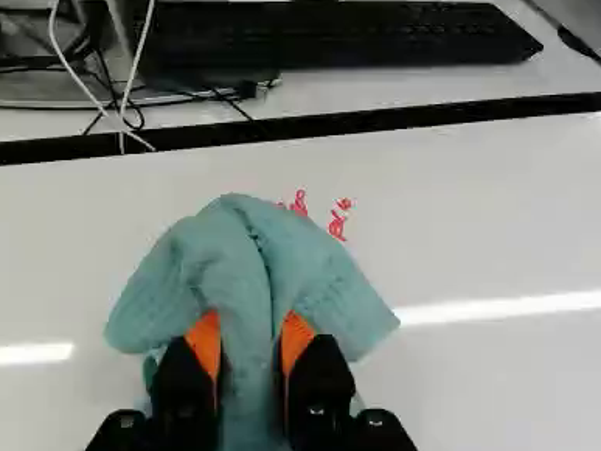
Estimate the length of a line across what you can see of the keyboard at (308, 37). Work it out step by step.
Actual size ≈ 42.4 cm
Edge pixels: (147, 39), (529, 35)
Size in pixels = sqrt((529 - 147)^2 + (39 - 35)^2) = 382 px
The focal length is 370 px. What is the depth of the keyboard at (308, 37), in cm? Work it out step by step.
Depth = focal length * actual size / size in pixels = 370 * 42.4 / 382 = 41.1 cm
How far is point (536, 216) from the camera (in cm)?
31.6
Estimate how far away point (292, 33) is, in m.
0.40
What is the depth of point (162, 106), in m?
0.38
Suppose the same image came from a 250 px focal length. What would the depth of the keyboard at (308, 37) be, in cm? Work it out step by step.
Depth = focal length * actual size / size in pixels = 250 * 42.4 / 382 = 27.7 cm
